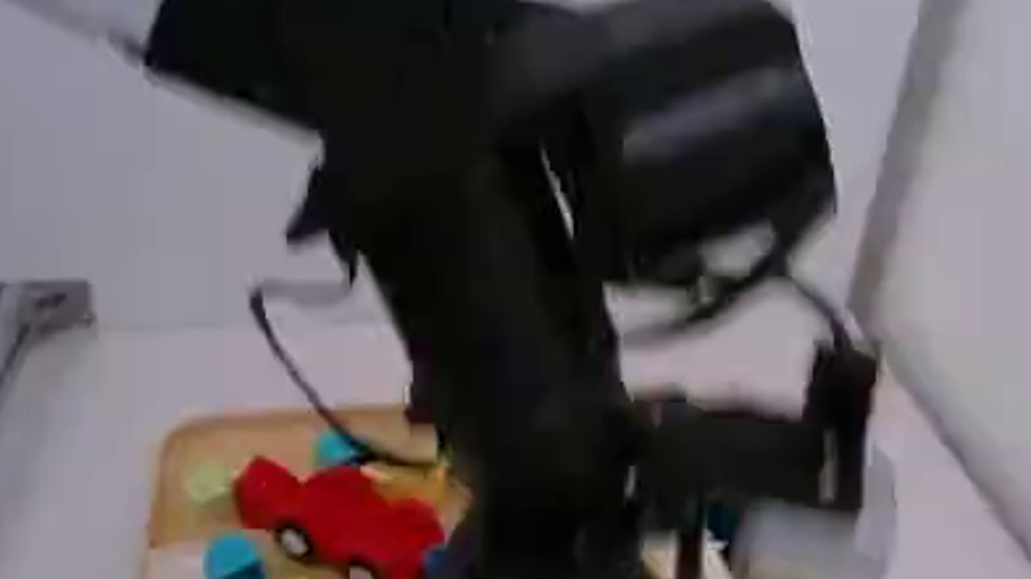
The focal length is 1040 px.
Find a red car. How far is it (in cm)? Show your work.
Pixel: (330, 517)
Endpoints: (312, 562), (360, 472)
Size in the image = √((360 - 312)² + (562 - 472)²) = 102 px
Physical size ≈ 6.1 cm
Distance = focal length · physical size / size in the image = 1040 · 6.1 / 102 = 62.2 cm
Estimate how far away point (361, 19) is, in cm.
20.5
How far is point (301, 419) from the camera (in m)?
0.72
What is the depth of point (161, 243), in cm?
77.1
